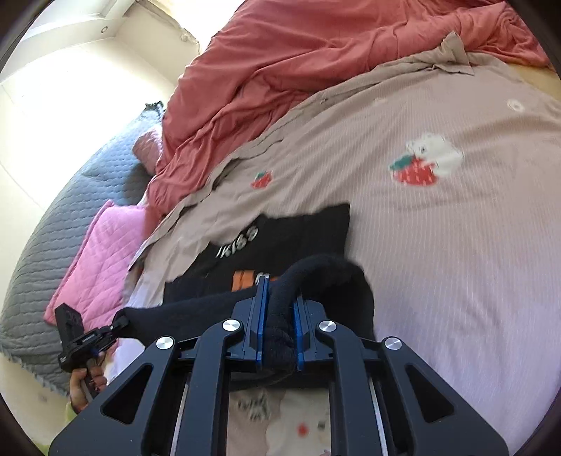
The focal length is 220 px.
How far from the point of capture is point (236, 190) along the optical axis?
468 millimetres

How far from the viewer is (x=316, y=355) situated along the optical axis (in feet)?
0.217

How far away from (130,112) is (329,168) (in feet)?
6.968

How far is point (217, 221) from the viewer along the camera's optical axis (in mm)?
455

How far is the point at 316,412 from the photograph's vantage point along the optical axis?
0.136 meters

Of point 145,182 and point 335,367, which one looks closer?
point 335,367

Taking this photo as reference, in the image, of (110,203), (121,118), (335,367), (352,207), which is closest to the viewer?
(335,367)

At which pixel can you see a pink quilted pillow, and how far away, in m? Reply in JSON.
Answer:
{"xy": [94, 255], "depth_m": 0.666}

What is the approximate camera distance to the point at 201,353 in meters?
0.061

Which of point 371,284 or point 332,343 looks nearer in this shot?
point 332,343

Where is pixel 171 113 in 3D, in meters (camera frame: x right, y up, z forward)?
(-0.354, 0.391, 0.573)

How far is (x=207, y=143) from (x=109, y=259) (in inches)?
24.81

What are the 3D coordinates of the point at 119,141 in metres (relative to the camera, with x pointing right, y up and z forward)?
(-1.108, 0.622, 1.103)

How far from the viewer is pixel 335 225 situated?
229 millimetres

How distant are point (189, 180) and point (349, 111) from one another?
48.7 centimetres

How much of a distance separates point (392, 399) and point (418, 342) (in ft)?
0.359

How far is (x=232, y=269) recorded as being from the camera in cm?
31.8

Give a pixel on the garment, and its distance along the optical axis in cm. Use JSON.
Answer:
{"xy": [280, 239], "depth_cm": 28.6}

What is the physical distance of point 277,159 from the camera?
17.18 inches
